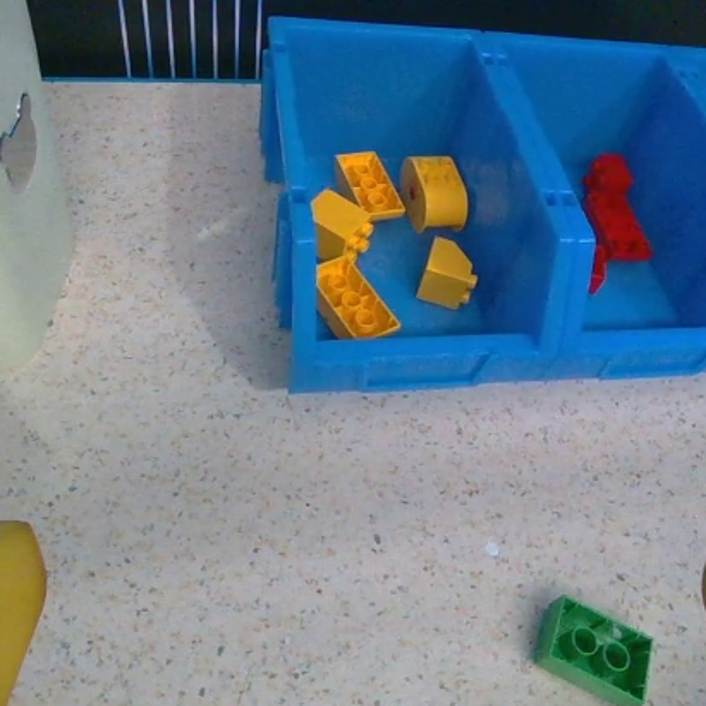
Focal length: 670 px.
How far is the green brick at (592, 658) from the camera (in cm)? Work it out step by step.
True span ≈ 3.6 cm
Endpoints: (579, 686), (613, 618)
Span in pixels = sqrt((613 - 579)^2 + (686 - 618)^2) = 76 px
Depth = focal length * true span / span in pixels = 670 * 3.6 / 76 = 31.7 cm
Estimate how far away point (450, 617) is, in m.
0.338
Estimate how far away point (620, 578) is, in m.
0.365
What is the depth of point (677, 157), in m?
0.483
